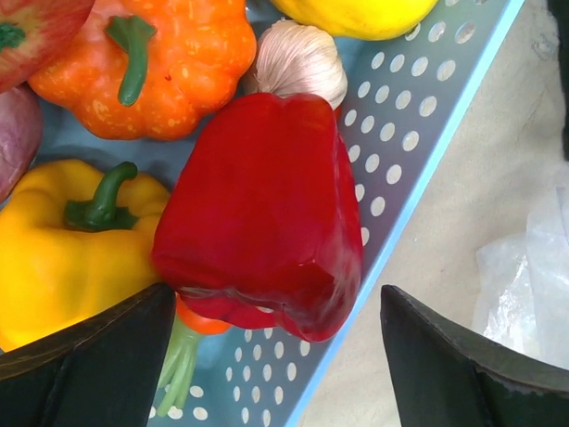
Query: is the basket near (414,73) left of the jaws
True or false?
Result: false
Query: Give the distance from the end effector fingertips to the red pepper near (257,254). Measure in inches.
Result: approximately 1.4 inches
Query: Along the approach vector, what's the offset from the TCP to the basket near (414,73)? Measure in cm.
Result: approximately 7.8 centimeters
